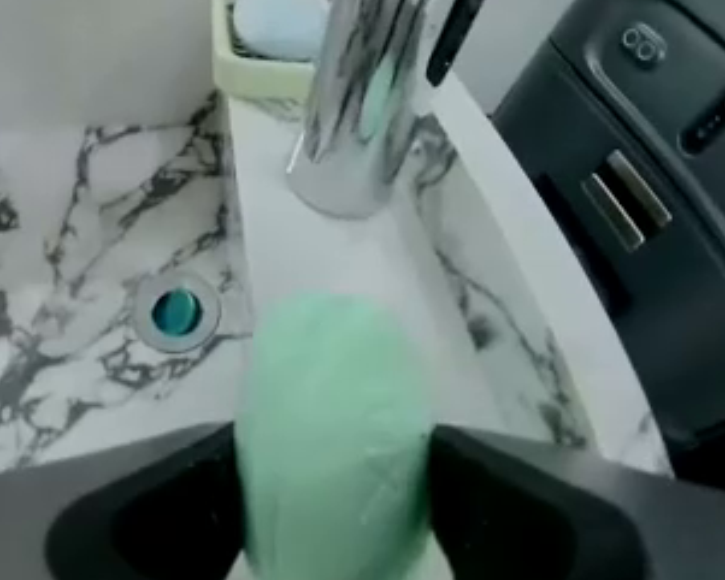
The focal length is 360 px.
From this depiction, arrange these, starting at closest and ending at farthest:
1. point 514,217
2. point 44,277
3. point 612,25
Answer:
point 514,217 → point 44,277 → point 612,25

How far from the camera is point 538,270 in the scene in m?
0.119

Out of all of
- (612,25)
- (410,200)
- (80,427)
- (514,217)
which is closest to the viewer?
(514,217)

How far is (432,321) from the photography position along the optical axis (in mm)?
138

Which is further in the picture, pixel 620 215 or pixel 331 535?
pixel 620 215

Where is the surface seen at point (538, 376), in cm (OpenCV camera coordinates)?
(5.7, 2.9, 11.2)

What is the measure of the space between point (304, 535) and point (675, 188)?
42.3 centimetres

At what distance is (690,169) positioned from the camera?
10.81 inches

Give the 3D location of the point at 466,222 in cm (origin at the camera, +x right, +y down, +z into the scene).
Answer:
(4.0, -2.6, 13.5)

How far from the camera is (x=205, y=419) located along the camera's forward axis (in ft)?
0.708

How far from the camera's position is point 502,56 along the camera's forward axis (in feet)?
1.943

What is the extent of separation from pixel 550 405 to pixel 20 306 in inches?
12.40

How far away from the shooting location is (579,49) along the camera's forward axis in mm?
352

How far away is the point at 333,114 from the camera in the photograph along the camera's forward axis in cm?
11.4

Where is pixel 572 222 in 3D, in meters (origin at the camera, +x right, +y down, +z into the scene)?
(0.266, -0.081, 0.418)

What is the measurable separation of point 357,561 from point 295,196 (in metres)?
0.128

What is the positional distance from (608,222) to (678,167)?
0.101 m

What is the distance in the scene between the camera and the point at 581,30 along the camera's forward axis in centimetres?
34.7

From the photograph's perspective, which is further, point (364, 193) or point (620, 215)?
point (620, 215)

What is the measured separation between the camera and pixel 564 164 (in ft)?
1.332

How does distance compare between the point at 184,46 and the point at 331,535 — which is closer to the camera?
the point at 331,535

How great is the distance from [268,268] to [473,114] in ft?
0.372

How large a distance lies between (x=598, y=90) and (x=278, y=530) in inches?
19.11
